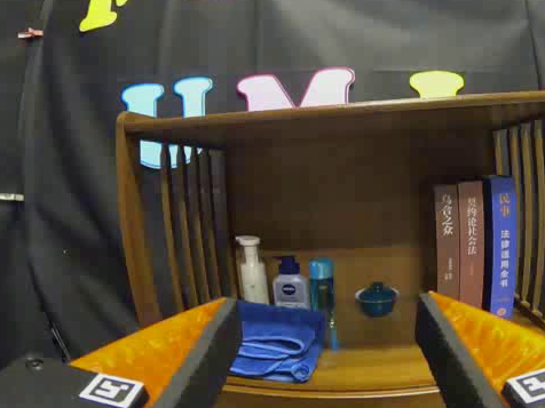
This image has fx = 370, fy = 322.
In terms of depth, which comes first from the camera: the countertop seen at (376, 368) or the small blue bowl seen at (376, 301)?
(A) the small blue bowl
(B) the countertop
(B) the countertop
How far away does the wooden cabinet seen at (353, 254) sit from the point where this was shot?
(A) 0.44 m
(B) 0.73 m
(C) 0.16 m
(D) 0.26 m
(B) 0.73 m
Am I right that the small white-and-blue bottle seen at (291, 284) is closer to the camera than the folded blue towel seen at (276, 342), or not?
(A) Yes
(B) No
(B) No
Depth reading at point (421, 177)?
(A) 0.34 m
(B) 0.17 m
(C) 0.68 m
(C) 0.68 m
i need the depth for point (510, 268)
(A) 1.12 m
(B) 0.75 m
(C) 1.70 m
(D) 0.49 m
(D) 0.49 m
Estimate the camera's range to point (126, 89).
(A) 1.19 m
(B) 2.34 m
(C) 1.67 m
(A) 1.19 m
